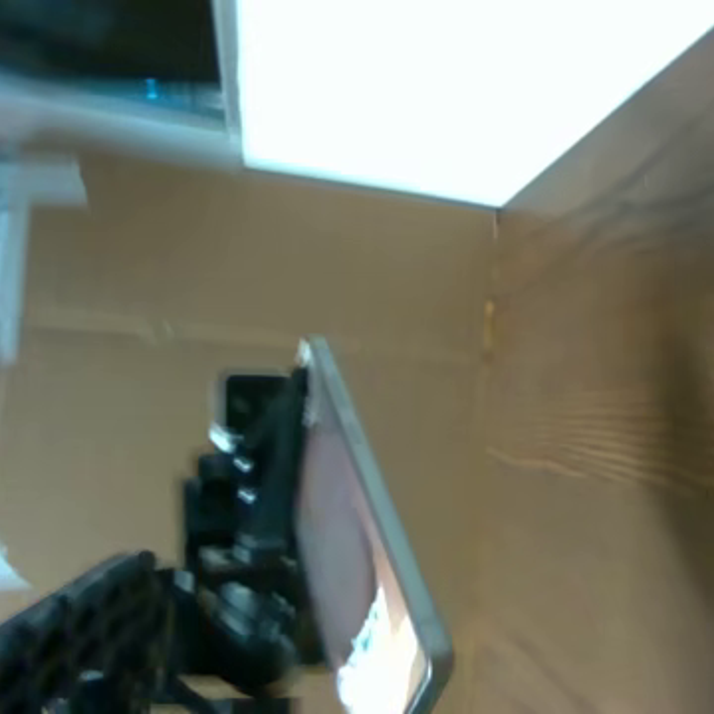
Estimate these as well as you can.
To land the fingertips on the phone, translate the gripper 19 millimeters left, 85 millimeters down and 69 millimeters forward.
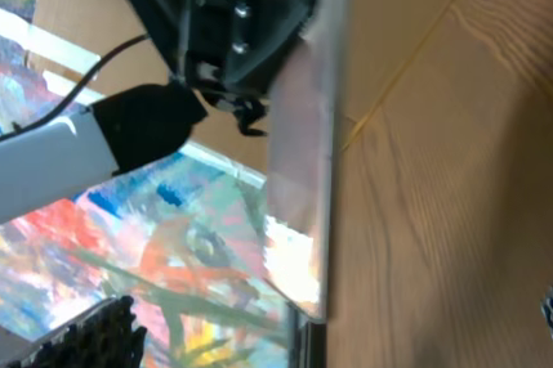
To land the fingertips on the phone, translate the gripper 9 millimeters left, 23 millimeters up and 119 millimeters forward.
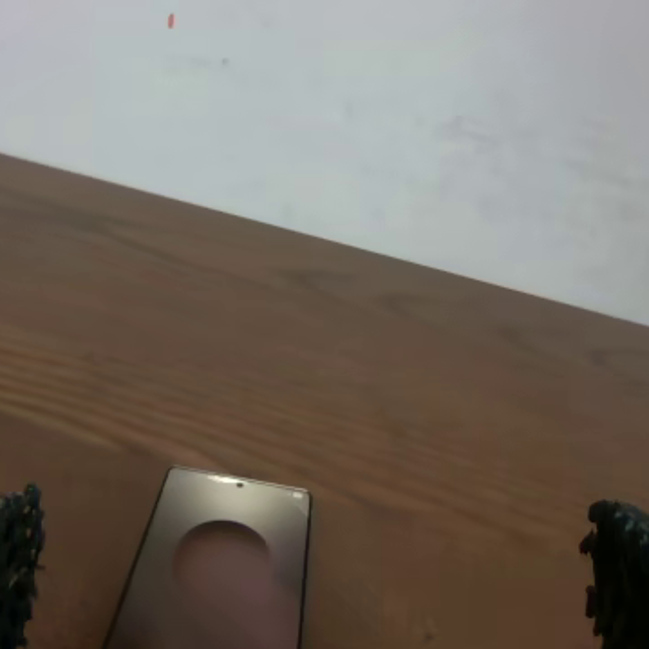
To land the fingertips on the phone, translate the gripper 48 millimeters left, 145 millimeters down and 114 millimeters forward.
